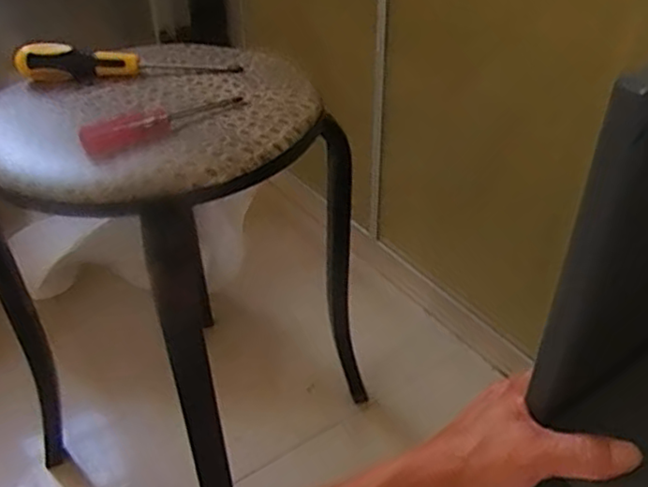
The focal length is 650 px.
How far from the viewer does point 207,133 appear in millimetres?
515

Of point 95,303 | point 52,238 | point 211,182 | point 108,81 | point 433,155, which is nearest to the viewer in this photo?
point 211,182

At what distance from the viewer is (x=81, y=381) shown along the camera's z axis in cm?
112.6

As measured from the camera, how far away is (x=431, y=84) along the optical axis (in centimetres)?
120.4

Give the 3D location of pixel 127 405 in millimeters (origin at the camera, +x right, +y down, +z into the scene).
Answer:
(-353, 291, 1169)

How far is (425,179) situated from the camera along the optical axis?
134.6 centimetres

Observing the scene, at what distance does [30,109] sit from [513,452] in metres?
0.47

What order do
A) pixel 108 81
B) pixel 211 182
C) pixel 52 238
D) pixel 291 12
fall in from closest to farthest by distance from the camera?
1. pixel 211 182
2. pixel 108 81
3. pixel 52 238
4. pixel 291 12

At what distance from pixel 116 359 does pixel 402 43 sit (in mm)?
740

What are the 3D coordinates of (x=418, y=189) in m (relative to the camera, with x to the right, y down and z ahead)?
(0.196, -0.112, 1.353)

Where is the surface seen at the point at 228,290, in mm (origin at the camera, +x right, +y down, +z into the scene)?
(-163, 81, 1111)

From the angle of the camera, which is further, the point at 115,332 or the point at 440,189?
the point at 440,189

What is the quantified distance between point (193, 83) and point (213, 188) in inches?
6.31

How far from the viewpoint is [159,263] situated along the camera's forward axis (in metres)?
0.47

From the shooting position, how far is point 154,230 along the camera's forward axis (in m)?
0.47

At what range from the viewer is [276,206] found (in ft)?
3.75

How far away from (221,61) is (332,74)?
3.607 ft

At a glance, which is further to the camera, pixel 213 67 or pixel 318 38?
pixel 318 38

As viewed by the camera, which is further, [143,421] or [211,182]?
[143,421]

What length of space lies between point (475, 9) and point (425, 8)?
0.10 meters

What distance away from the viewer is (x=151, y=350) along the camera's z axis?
1.15 meters

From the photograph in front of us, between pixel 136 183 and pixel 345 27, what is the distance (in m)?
1.23

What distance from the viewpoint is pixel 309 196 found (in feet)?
3.74
